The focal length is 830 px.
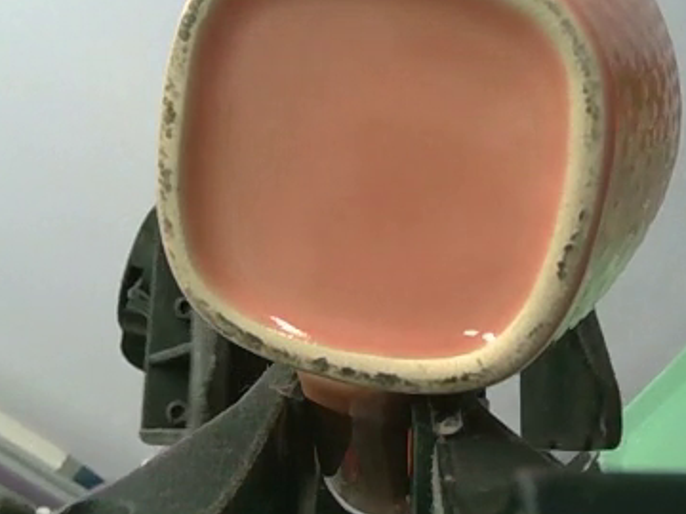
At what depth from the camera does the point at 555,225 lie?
8.5 cm

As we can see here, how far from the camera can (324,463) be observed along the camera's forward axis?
0.403ft

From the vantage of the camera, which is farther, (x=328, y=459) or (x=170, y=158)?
(x=328, y=459)

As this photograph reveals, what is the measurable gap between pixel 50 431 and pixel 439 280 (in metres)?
0.74

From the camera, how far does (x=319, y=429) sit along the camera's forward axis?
0.393ft

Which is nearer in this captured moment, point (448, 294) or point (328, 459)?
point (448, 294)

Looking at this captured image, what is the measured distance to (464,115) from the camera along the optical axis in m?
0.09

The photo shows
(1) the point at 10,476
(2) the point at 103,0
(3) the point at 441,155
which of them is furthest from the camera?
(1) the point at 10,476

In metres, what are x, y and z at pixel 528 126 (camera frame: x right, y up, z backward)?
(0.019, 0.013, -0.084)

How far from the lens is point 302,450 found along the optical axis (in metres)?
0.12

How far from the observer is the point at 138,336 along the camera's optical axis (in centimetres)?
34.2

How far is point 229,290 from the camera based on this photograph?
9.6cm

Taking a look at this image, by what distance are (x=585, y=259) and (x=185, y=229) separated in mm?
44

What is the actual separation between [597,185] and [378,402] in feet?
0.15

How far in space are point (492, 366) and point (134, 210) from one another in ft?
2.07

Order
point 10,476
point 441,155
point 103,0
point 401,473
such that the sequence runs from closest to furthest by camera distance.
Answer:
point 441,155, point 401,473, point 103,0, point 10,476

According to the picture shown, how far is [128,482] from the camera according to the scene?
0.09 metres

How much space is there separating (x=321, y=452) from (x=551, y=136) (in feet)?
0.20

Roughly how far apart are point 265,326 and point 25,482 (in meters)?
0.71

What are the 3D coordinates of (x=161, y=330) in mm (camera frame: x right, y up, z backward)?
(-66, -27, -309)

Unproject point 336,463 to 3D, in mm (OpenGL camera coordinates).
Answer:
(-1, -30, -121)

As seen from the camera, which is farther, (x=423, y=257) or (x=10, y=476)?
(x=10, y=476)

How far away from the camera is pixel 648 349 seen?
0.73 meters
